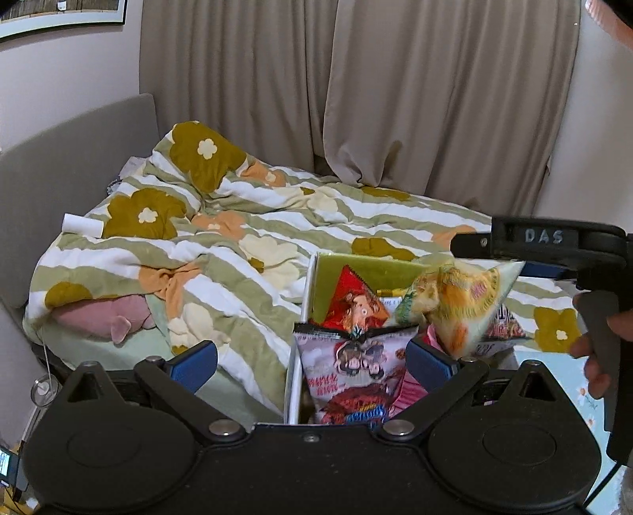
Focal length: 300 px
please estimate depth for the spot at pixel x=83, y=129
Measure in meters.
0.720m.
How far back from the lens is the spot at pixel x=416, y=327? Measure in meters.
0.244m.
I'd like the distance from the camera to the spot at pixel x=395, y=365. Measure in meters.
0.225m.
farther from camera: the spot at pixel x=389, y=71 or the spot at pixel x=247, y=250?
The spot at pixel x=389, y=71.
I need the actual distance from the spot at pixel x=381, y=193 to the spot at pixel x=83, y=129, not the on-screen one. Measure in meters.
1.267m.
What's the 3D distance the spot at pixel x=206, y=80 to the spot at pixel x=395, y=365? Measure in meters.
1.433m.
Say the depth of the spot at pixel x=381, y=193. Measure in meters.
1.268m.
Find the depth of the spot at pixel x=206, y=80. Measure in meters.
1.097m.
